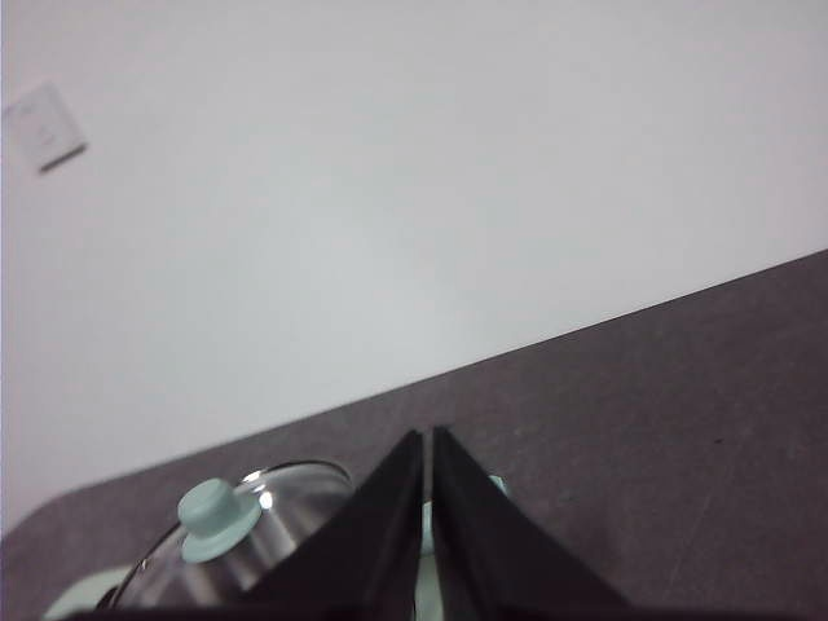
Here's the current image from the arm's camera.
- hand-cam up/down offset from the gripper axis to the lid at (239, 531): down: 16.7 cm
- measured depth of the lid at (239, 531): 33.4 cm
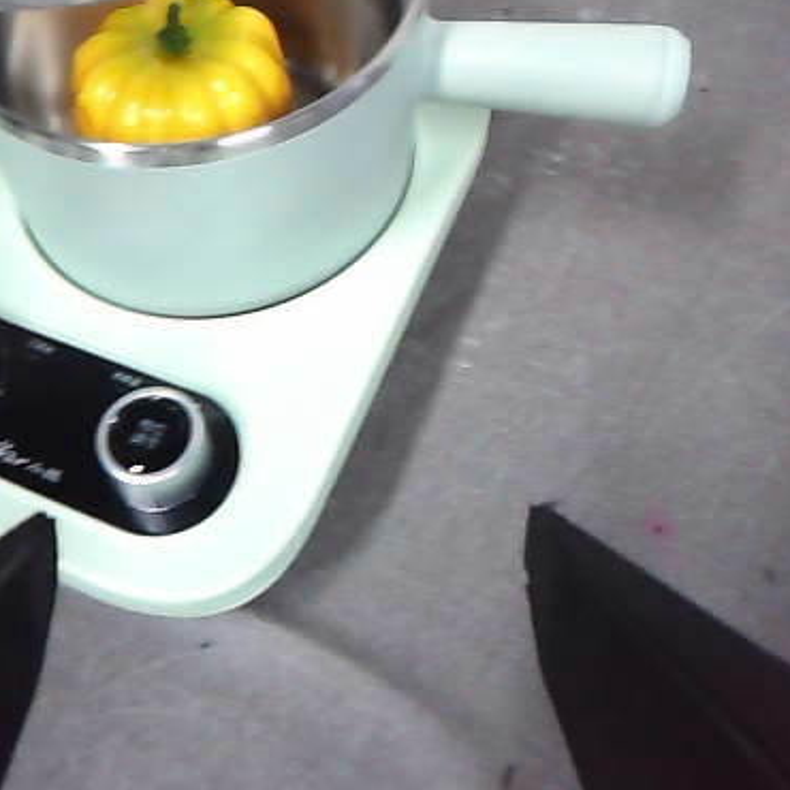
- hand-cam up/down offset from the gripper axis to the pumpkin at (180, 62): up: 3.2 cm
- measured depth of the pumpkin at (180, 62): 33.5 cm
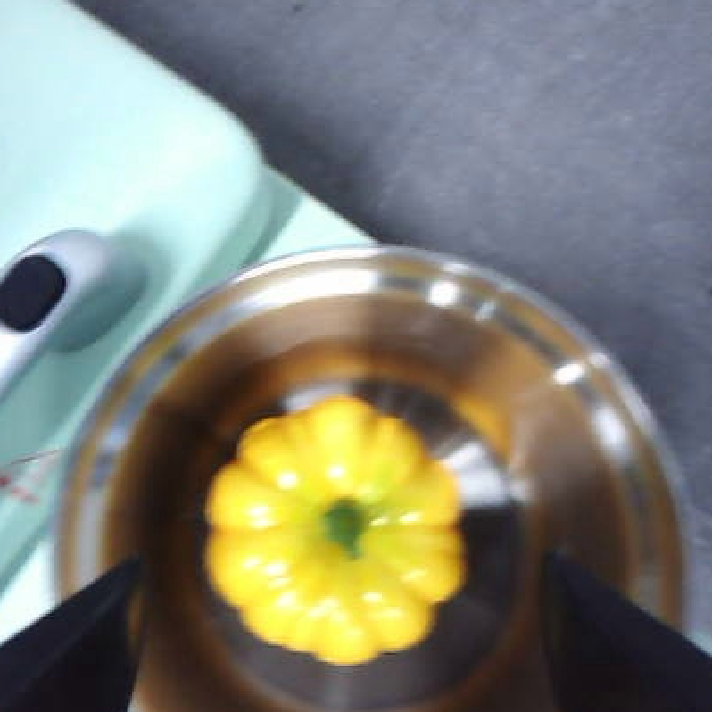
- measured depth of the yellow pumpkin at (334, 529): 22.9 cm
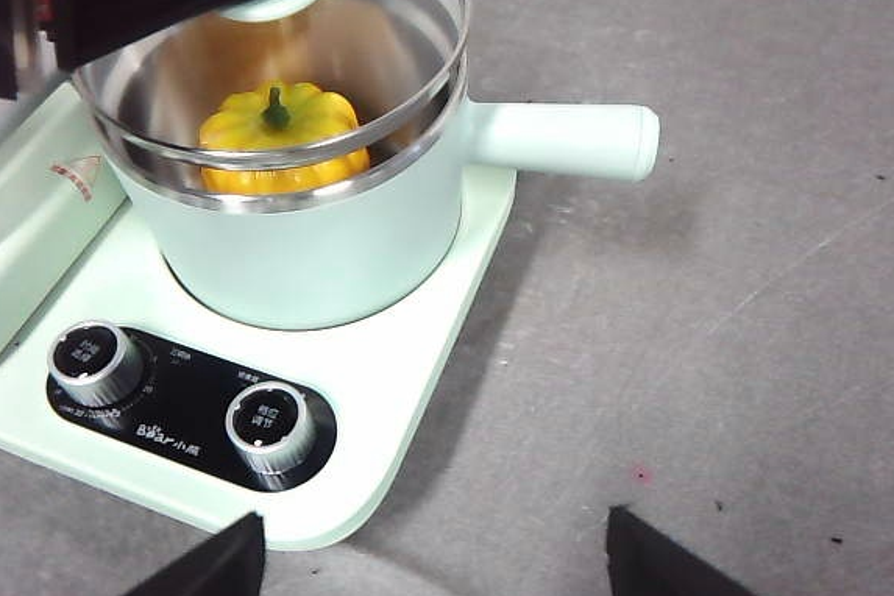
- measured depth of the steamer at (309, 248): 27.9 cm
